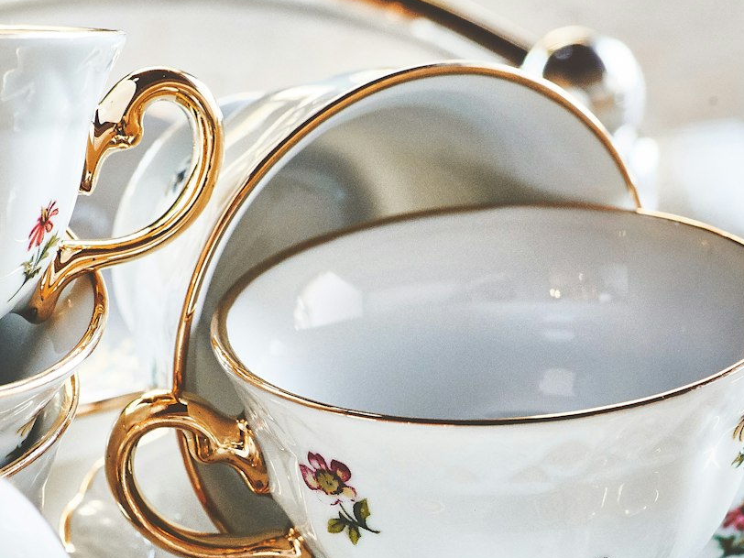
est. length of the gold ornate object at 121,138: 2.0 inches
